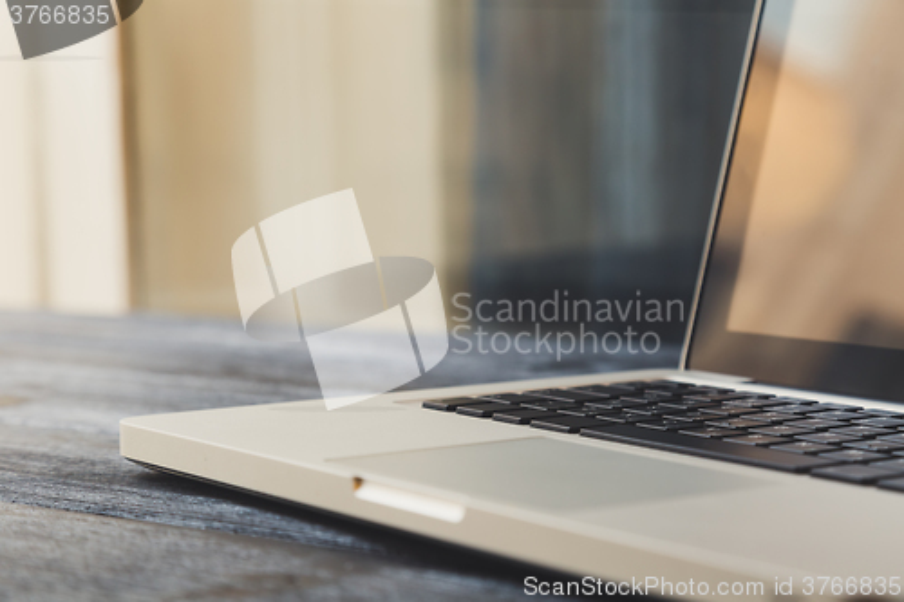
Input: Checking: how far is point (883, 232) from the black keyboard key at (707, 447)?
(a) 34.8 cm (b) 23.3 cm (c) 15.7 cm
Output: c
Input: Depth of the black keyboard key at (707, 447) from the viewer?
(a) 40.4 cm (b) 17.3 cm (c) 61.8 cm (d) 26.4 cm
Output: a
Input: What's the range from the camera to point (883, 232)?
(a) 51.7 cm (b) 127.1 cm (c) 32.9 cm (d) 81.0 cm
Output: a
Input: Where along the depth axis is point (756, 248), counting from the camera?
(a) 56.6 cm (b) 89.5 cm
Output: a
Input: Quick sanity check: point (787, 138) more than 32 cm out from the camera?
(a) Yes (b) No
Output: a
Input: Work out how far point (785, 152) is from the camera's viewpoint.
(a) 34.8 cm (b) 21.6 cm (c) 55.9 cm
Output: c
